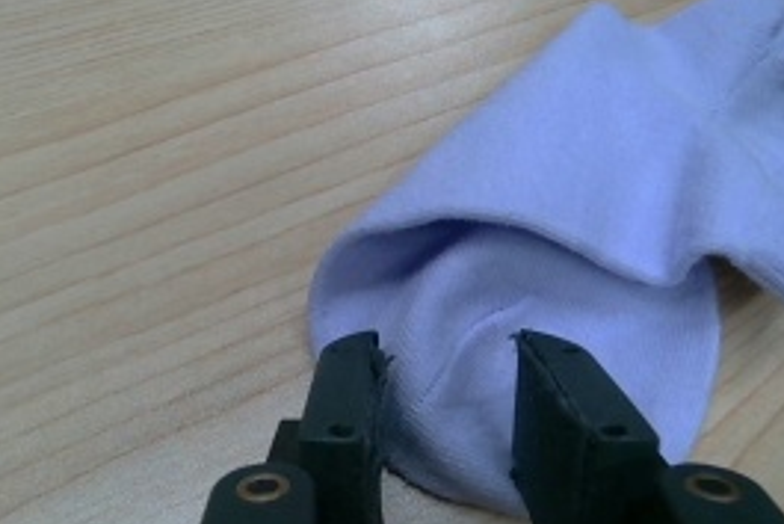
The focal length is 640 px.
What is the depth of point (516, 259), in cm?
9.7
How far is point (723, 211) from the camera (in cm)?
9.7
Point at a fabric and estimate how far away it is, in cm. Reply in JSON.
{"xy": [649, 158], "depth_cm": 12.6}
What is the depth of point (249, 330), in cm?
12.1
